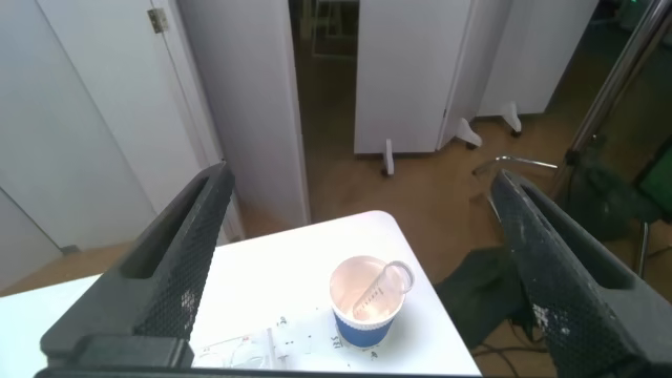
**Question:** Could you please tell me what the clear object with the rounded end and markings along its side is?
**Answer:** It looks like a clear plastic tube with graduated markings.

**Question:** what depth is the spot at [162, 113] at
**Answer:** roughly 831mm

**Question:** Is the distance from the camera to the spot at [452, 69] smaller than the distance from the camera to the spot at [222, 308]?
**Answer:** no

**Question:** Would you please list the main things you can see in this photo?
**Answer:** I can see a white table, a paper cup with a clear tube in it, white partition panels on wheeled feet, a brown floor, some dark cables, a metal pole and the two dark gripper fingers.

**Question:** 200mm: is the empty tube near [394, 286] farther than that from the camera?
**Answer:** yes

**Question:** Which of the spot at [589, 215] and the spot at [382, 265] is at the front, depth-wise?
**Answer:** the spot at [382, 265]

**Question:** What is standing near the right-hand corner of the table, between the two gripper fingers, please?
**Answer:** A blue and white paper cup

